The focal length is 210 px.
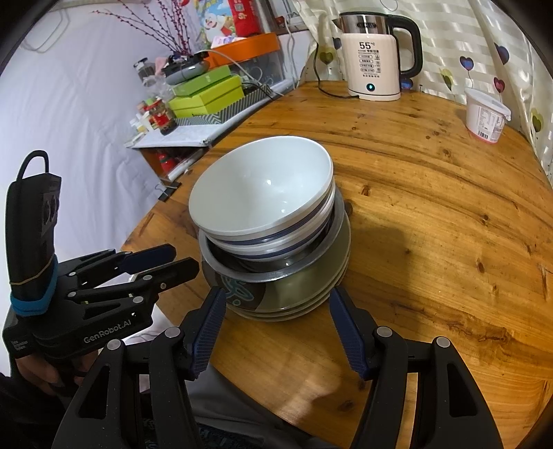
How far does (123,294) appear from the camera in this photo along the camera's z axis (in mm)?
107

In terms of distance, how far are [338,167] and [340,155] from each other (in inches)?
1.24

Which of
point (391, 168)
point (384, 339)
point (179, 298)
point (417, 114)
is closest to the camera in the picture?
point (384, 339)

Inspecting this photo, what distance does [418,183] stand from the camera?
0.23 metres

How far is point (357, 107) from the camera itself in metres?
0.39

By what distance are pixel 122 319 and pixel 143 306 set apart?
0.64 inches

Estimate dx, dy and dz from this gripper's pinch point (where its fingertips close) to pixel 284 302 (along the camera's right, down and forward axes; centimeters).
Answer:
(0.6, 1.7, 3.1)

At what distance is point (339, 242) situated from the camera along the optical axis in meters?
0.18

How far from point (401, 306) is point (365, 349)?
0.12m

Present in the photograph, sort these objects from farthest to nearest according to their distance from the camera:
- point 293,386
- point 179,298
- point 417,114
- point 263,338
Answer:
point 417,114
point 179,298
point 263,338
point 293,386

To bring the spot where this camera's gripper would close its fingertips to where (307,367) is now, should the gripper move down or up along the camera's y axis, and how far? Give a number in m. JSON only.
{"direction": "down", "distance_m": 0.076}

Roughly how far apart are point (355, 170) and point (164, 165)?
100.6 cm

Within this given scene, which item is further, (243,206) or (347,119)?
(347,119)

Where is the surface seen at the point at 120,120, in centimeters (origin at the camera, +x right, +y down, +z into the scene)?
(-78.4, -57.7, 73.9)

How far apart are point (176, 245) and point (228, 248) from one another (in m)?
0.18

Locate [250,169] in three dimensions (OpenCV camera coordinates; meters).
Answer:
(-0.024, -0.061, 0.191)

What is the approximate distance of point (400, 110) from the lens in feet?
1.16

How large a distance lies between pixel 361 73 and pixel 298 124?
8.61 inches

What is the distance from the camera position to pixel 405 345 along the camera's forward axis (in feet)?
0.20

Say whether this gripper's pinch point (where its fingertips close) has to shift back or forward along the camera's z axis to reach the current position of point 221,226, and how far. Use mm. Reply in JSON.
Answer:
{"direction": "forward", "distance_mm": 20}

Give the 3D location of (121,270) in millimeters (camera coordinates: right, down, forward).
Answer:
(-140, 32, 153)

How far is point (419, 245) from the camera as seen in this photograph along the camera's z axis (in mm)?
185

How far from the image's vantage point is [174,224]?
1.019ft

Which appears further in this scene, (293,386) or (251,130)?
(251,130)

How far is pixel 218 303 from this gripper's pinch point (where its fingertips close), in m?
0.04

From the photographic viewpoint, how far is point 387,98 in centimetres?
38.5

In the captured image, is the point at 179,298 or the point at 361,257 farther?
the point at 179,298
